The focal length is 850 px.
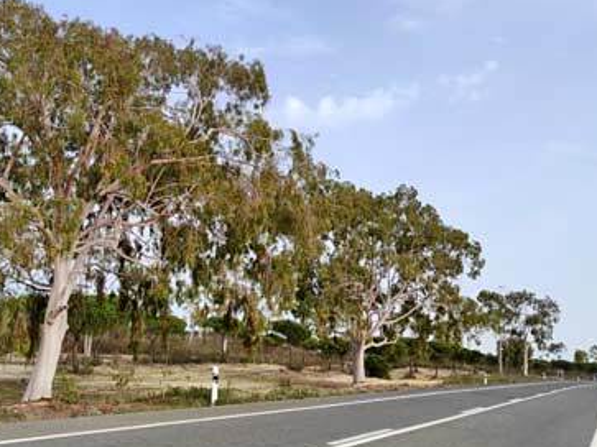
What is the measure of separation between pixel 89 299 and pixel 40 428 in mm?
13636

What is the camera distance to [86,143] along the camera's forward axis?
749 inches

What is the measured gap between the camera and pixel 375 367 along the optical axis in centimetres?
6231

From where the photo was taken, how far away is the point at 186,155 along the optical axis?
19608mm

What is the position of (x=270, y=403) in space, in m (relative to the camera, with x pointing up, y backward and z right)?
(-4.38, -20.65, -0.68)

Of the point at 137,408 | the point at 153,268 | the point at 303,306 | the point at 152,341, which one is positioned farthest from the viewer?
the point at 152,341

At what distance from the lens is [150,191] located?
19.9 m

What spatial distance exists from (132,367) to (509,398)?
25.0 metres

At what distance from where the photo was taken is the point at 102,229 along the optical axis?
67.5 feet

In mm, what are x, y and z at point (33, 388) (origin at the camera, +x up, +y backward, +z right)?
(-3692, -18567, -5902)

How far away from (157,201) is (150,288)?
8.34 feet

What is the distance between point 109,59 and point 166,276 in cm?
550

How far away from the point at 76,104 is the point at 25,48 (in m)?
1.68

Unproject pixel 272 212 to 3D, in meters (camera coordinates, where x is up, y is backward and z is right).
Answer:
(0.26, -20.39, -0.63)

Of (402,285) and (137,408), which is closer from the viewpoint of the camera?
(137,408)

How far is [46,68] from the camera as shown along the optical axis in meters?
17.9

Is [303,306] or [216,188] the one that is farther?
[303,306]

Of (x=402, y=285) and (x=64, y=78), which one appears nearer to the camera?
(x=64, y=78)

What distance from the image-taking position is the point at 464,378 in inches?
2439

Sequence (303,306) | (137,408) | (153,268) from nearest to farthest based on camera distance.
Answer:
(137,408)
(153,268)
(303,306)

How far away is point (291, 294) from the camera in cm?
2160

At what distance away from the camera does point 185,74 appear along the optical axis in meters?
21.1

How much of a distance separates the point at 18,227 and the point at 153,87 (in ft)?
18.6
